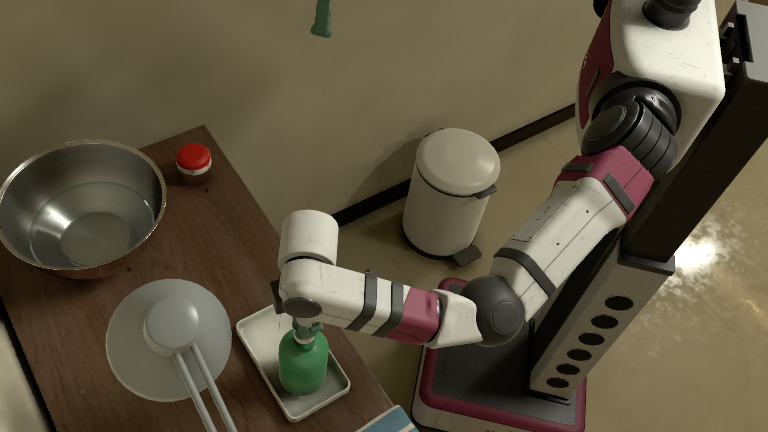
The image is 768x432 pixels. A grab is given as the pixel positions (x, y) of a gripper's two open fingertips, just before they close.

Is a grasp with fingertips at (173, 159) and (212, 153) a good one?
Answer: Yes

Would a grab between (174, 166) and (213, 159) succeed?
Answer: Yes

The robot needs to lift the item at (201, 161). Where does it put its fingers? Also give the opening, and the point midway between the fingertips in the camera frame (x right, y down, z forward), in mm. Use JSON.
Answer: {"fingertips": [[172, 168], [217, 162]], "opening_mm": 82, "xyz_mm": [-349, -93, 1331]}

